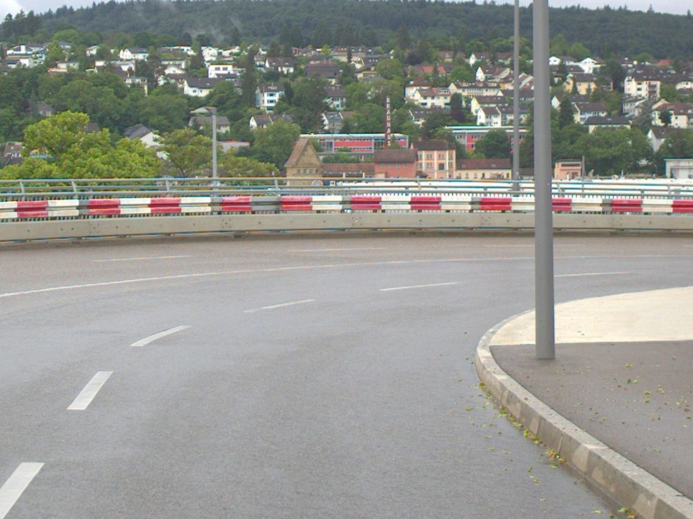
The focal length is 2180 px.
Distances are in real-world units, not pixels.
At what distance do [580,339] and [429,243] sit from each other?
80.5ft

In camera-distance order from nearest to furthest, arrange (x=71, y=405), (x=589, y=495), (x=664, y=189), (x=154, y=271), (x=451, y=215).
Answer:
(x=589, y=495) → (x=71, y=405) → (x=154, y=271) → (x=451, y=215) → (x=664, y=189)

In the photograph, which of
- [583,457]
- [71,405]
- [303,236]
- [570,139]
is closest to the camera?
[583,457]

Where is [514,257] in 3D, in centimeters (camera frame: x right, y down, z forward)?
(333, -4, 4327)

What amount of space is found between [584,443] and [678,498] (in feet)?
7.78

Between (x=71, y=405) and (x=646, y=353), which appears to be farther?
(x=646, y=353)

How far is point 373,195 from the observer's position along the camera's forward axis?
4907 cm

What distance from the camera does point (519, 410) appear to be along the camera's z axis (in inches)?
624

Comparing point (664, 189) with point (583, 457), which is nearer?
point (583, 457)

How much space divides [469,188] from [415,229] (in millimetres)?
2076

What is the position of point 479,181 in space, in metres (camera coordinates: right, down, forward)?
(3.12, -1.84, 51.57)

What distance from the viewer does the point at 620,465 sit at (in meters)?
11.5

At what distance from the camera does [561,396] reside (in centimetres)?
1558

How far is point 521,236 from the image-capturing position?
51.5 meters

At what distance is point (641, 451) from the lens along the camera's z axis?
1203 centimetres

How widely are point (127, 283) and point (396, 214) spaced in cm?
1882

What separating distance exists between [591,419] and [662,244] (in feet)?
121

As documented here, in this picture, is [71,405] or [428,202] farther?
[428,202]

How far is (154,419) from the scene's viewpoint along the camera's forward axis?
1476 centimetres

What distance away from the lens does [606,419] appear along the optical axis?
13787 mm

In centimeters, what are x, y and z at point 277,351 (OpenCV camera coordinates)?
(-66, 88, 2088)

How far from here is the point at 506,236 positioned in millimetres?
51136

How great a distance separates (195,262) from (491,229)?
15.2 meters
